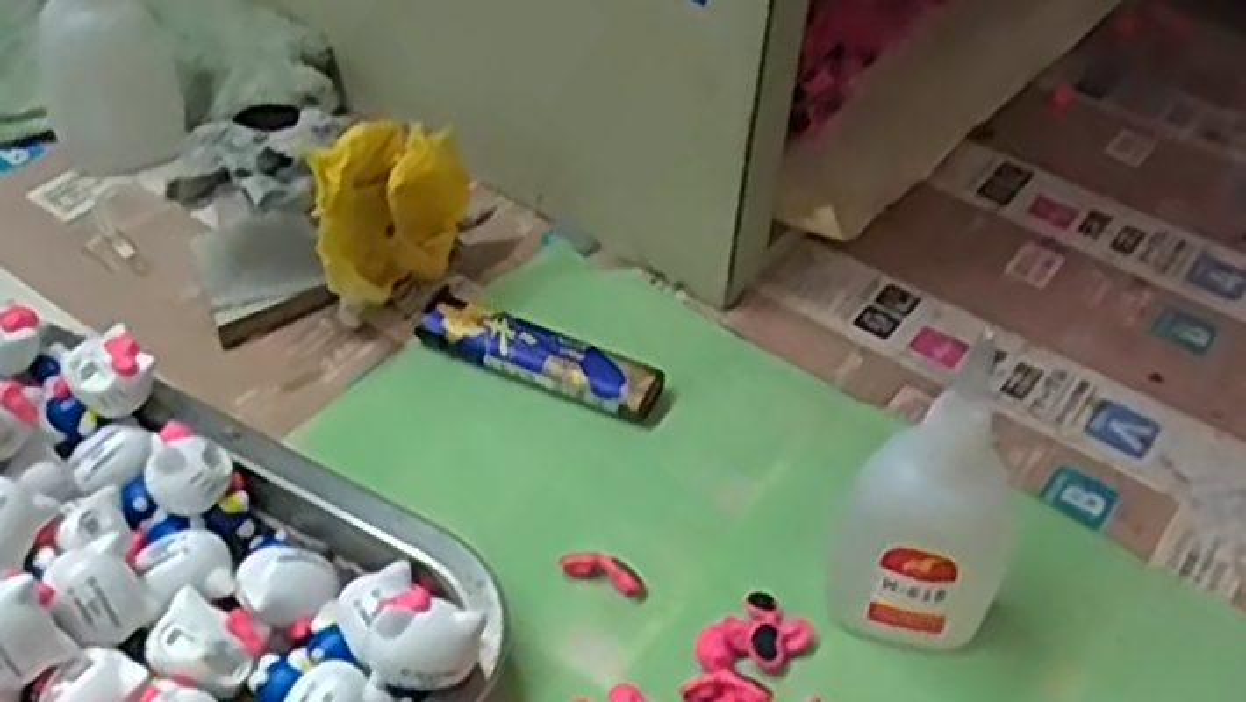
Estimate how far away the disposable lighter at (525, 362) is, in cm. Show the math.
Edge pixels: (423, 310), (657, 402)
Physical size ≈ 7.9 cm
Apparent size = √((657 - 423)² + (402 - 310)²) = 251 px
Focal length ≈ 1310 px
Distance = focal length × physical size / apparent size = 1310 × 7.9 / 251 = 41.2 cm
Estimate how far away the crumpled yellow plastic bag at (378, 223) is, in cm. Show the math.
Edge pixels: (382, 119), (380, 304)
Physical size ≈ 5.8 cm
Apparent size = √((382 - 380)² + (304 - 119)²) = 185 px
Distance = focal length × physical size / apparent size = 1310 × 5.8 / 185 = 41.1 cm
